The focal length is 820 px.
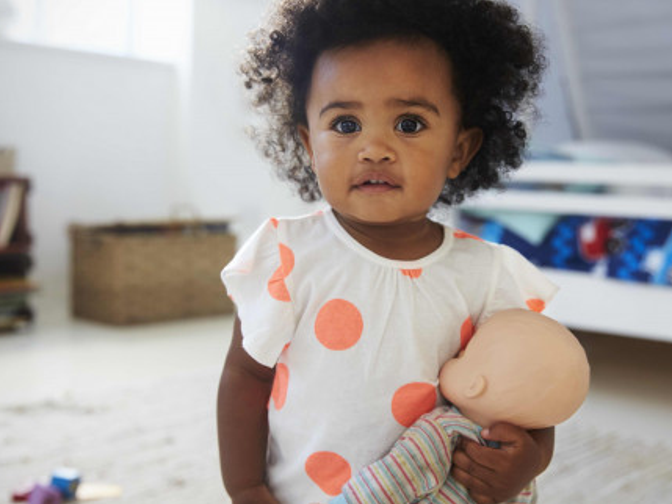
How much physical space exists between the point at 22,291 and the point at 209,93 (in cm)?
127

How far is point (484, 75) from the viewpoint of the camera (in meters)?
0.77

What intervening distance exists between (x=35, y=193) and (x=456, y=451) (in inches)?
111

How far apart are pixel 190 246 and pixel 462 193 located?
2.14 m

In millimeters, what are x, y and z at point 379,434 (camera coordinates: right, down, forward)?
(38, 157, 701)

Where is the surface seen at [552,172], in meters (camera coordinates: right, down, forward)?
(0.54, -0.20, 2.02)

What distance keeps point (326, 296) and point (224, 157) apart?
2.95 metres

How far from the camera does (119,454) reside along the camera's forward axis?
149 centimetres

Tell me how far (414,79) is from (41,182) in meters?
2.77

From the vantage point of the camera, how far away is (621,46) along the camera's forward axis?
105 inches

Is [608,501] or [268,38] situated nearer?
[268,38]

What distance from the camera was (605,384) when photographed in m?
2.03

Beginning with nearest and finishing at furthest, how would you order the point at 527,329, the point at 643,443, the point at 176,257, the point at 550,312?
the point at 527,329 < the point at 643,443 < the point at 550,312 < the point at 176,257

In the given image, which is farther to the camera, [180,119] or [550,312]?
[180,119]

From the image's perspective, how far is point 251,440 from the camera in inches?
28.9

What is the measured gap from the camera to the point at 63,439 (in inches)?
62.1

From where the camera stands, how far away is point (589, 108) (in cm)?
286

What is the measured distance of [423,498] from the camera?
0.68 meters

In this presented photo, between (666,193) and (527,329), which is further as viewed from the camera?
(666,193)

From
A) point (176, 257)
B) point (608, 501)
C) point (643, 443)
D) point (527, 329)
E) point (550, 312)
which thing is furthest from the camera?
point (176, 257)

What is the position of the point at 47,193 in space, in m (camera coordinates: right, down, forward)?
(-1.12, -0.23, 3.23)

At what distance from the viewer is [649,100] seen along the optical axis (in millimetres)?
2737

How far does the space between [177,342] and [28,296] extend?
0.64 meters
